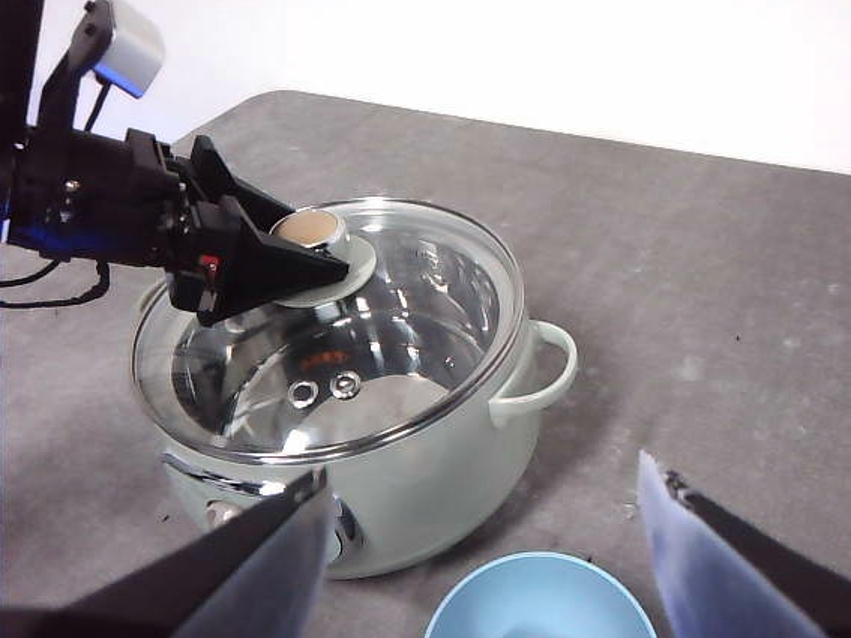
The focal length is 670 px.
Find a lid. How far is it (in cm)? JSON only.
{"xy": [303, 379], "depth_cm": 51.3}
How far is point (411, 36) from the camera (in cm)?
86.6
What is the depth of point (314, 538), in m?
0.115
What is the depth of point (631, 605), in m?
0.350
